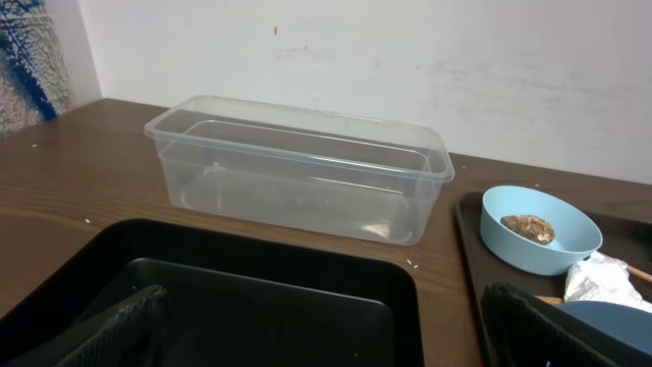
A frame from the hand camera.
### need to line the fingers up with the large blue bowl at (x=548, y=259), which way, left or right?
Right, I think.

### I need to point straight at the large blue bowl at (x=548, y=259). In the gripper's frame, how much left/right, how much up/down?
To line the gripper up with the large blue bowl at (x=548, y=259) in its own frame, it should move 21.5 cm right and 13.4 cm down.

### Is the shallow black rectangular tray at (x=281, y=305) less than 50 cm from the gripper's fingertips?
Yes.

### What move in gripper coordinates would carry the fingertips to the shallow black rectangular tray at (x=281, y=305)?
Shift 4.0 cm left, 14.6 cm down and 13.8 cm forward.

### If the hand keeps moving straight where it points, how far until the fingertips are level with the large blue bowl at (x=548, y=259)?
About 18.5 cm along the axis.

